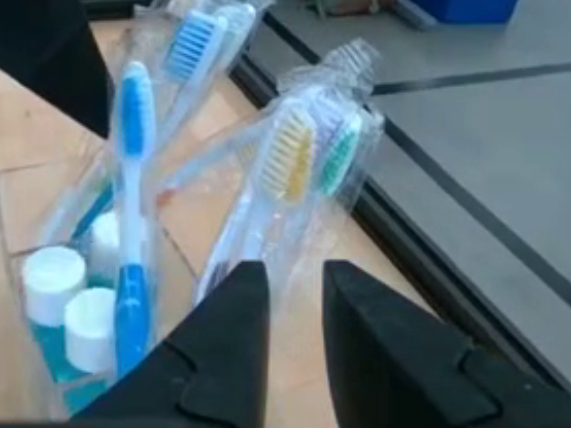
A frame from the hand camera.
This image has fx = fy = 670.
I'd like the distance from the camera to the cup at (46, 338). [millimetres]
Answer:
around 236 mm
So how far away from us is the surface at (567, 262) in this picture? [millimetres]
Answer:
around 1833 mm
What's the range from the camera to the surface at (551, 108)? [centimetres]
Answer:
around 254.7 cm
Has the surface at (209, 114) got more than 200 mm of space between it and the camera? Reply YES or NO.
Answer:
YES
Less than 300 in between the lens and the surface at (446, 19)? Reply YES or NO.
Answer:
YES
